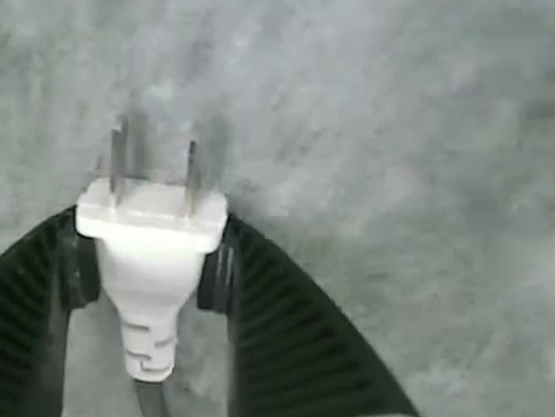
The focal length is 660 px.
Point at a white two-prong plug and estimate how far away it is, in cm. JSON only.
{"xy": [153, 231], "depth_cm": 10.6}
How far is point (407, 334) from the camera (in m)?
0.13
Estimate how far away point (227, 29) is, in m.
0.10
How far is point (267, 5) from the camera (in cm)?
10.2
